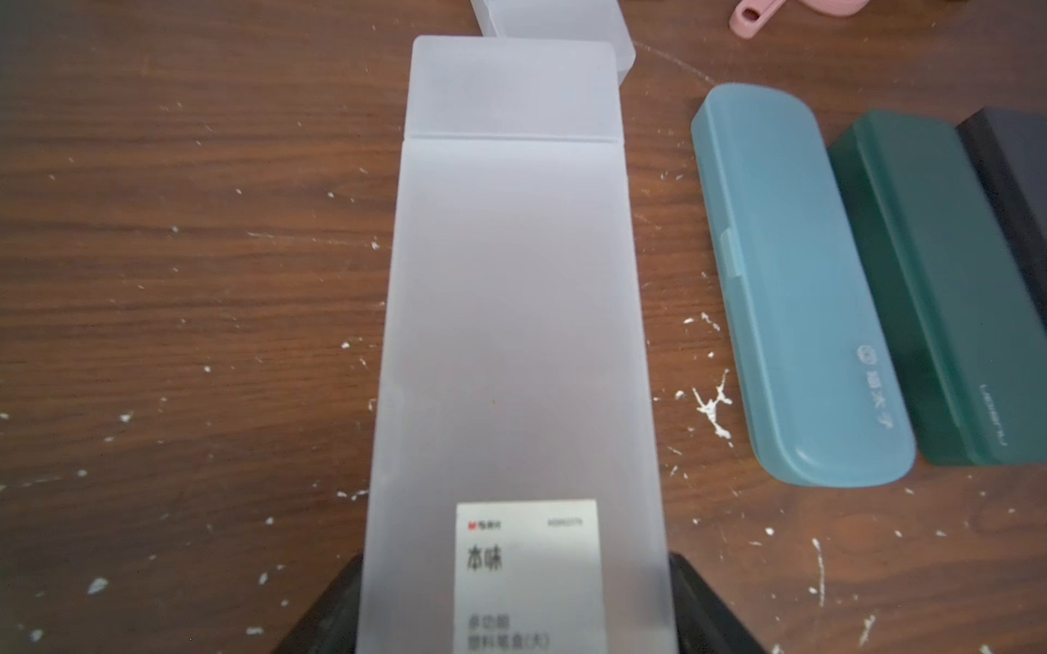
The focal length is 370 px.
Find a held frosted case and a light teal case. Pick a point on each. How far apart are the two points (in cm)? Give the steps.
Held frosted case: at (510, 316), depth: about 9.9 cm
Light teal case: at (794, 295), depth: about 18.9 cm
Difference across the image: about 14.4 cm
Depth difference = 18.9 - 9.9 = 9.0 cm
Distance = sqrt(difference across the image^2 + depth difference^2) = sqrt(14.4^2 + 9.0^2) = 17.0 cm
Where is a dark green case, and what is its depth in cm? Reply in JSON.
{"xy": [928, 295], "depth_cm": 20.1}
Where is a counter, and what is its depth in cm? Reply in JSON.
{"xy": [169, 284], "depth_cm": 15.1}
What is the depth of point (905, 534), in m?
0.182
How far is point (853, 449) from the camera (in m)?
0.169
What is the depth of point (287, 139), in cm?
17.9
